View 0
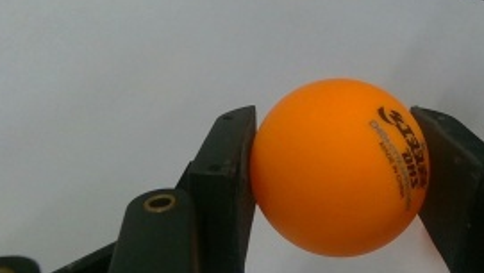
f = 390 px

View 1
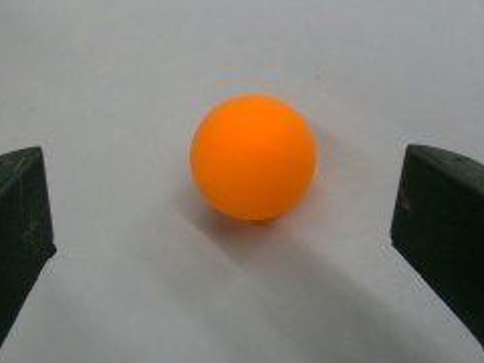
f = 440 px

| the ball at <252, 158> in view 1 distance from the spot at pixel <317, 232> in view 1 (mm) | 37 |
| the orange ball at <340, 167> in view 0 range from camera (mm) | 79 |
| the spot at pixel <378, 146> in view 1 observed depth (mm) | 160 |
